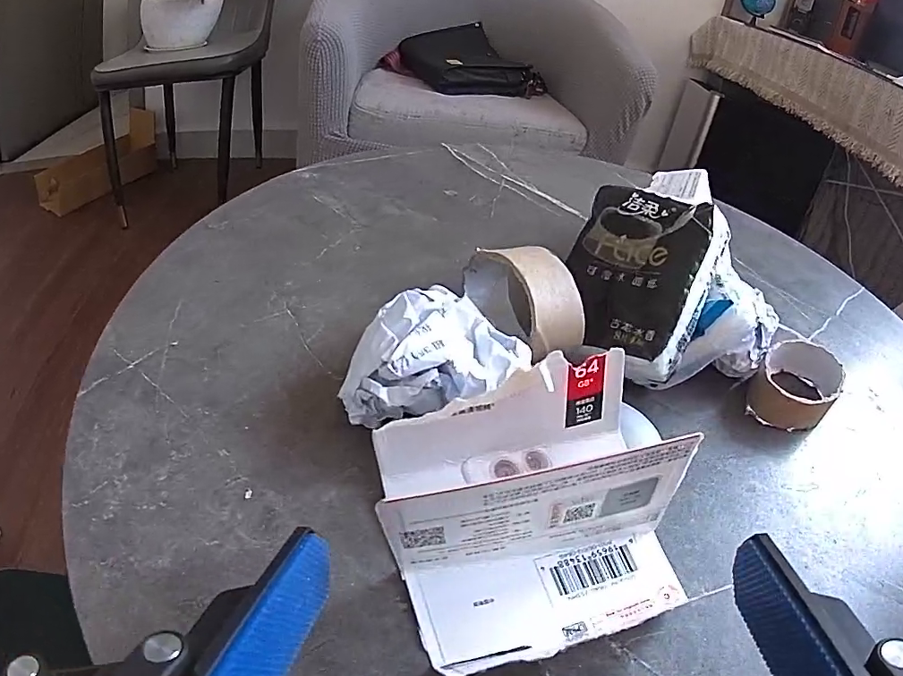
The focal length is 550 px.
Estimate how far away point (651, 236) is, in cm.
20.0
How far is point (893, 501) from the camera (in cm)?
20.2
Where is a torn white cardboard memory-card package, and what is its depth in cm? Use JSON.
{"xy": [519, 517], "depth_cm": 12.7}
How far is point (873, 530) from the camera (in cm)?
18.7
